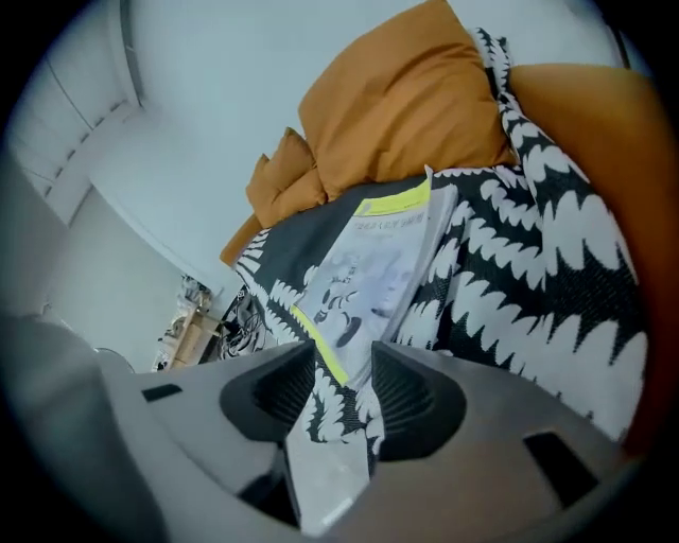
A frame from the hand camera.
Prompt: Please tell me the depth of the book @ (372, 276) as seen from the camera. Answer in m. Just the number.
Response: 0.202

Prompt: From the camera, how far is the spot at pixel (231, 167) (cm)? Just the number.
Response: 116.5

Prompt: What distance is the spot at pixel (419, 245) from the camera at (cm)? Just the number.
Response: 17.9

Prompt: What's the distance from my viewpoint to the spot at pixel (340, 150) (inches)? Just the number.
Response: 14.5

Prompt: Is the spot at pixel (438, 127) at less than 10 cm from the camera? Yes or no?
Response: No.

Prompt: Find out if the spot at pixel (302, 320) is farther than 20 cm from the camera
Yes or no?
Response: Yes.

